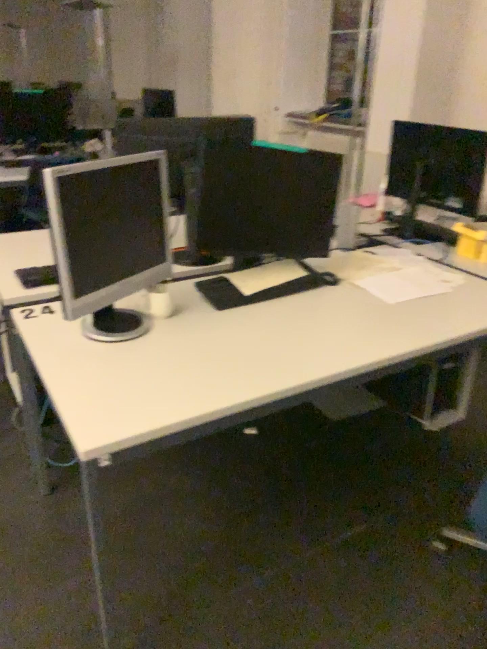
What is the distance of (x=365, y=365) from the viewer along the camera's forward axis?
4.74ft

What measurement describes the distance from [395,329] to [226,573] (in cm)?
92

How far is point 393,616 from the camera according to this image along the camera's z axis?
5.15ft

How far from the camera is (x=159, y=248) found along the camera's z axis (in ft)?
5.35

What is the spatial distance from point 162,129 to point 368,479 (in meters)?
1.57

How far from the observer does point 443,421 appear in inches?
92.0

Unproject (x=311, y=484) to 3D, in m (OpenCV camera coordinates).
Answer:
(0.26, 0.64, 2.06)

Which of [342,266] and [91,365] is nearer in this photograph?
[91,365]

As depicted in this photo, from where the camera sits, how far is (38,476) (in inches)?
80.0

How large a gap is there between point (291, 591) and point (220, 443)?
74 cm

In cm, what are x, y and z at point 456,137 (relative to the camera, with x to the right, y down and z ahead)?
(94, -79, 238)

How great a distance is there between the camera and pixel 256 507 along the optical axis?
1946 millimetres

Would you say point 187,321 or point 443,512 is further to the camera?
point 443,512

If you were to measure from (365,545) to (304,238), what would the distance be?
106 centimetres

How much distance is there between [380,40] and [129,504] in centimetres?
297

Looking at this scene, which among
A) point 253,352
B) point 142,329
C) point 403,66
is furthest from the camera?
point 403,66

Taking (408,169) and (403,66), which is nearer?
(408,169)

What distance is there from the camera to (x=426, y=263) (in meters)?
2.20

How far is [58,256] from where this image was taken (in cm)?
134

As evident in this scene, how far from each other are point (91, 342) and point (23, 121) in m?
3.32

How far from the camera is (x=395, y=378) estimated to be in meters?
2.34

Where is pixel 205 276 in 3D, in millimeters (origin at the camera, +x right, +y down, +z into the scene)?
(-122, -135, 1786)

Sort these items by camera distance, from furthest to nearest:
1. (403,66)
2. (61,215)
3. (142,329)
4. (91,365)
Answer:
(403,66) > (142,329) > (91,365) > (61,215)
